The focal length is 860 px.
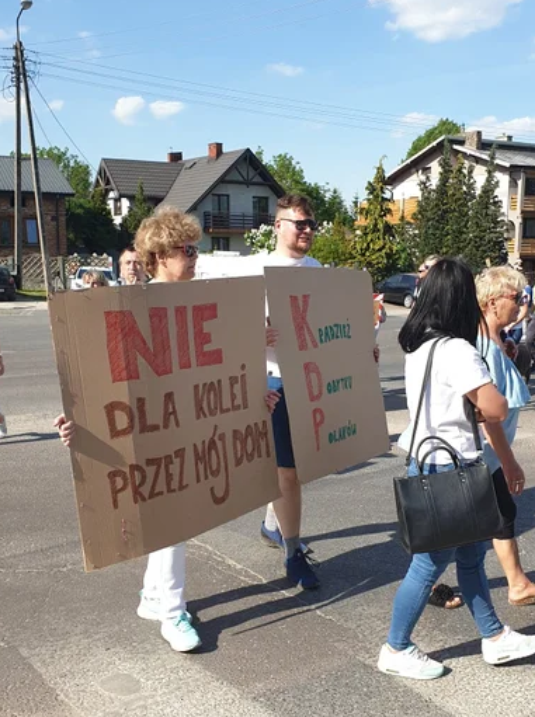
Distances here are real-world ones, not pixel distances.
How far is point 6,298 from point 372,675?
32748 millimetres

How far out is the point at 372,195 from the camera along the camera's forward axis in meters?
44.4

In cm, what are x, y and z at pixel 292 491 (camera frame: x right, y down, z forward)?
(13, 71, 454)

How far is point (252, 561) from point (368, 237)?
40.1 meters

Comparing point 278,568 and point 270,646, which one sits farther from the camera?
point 278,568

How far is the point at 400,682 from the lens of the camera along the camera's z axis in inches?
139

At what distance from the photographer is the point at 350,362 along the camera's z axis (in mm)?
4765

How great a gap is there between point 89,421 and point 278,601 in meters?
1.61

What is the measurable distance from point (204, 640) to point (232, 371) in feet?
4.13

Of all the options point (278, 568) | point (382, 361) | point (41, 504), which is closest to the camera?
point (278, 568)

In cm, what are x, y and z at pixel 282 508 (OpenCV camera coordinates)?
(8, 80, 455)

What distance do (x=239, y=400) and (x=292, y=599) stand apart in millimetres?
1145

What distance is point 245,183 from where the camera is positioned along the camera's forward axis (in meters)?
61.1

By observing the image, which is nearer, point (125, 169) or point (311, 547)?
point (311, 547)

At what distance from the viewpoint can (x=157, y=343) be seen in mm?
3614

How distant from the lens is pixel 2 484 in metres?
6.81

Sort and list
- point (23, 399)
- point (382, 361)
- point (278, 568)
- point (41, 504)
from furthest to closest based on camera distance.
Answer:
point (382, 361) → point (23, 399) → point (41, 504) → point (278, 568)

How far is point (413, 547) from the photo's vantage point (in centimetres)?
322

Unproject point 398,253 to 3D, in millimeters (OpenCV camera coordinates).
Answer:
(6926, -5564, 45753)

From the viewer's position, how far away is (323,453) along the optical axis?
177 inches

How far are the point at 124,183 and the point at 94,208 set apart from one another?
676cm

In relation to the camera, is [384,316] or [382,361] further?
[382,361]

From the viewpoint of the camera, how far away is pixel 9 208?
166 ft
